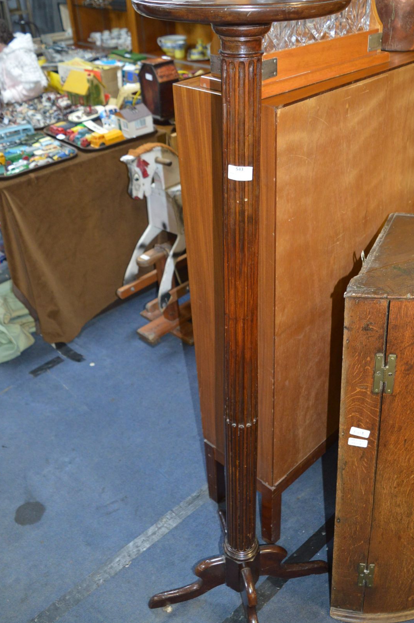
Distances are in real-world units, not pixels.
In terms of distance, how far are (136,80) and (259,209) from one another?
2574 mm

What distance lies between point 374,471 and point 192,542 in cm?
79

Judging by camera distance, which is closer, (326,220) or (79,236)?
(326,220)

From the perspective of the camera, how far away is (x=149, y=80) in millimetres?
3054

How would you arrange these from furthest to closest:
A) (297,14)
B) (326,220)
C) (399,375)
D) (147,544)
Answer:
1. (147,544)
2. (326,220)
3. (399,375)
4. (297,14)

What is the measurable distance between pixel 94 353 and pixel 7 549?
42.5 inches

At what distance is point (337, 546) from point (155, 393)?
1.22 m

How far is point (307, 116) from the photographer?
1.35 metres

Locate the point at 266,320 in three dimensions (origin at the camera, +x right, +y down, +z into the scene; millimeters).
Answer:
(155, 24, 1561)

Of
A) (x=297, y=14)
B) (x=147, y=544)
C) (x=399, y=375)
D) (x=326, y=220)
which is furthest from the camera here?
(x=147, y=544)

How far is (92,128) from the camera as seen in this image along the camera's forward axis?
303 centimetres

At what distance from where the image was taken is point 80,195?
109 inches

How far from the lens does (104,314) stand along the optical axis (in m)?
3.18

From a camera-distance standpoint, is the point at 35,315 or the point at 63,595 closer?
the point at 63,595

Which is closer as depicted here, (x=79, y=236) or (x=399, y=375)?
(x=399, y=375)

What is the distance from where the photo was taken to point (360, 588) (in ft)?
5.37

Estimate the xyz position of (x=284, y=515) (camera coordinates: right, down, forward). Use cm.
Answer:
(27, 71, 206)

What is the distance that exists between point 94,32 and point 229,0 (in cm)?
443

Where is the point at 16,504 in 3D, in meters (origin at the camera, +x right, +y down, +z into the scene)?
(-0.68, 0.69, 2.14)

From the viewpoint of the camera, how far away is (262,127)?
131cm

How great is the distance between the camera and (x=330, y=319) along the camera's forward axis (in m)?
1.78

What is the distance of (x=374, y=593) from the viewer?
164 cm

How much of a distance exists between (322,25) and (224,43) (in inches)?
24.0
